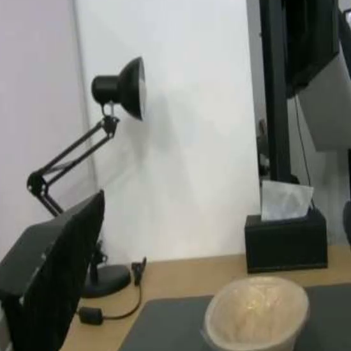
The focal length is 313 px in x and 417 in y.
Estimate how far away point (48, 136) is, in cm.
101.4
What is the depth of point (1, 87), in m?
1.016
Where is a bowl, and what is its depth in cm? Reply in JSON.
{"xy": [256, 327], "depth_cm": 52.5}
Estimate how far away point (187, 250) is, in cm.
100.1
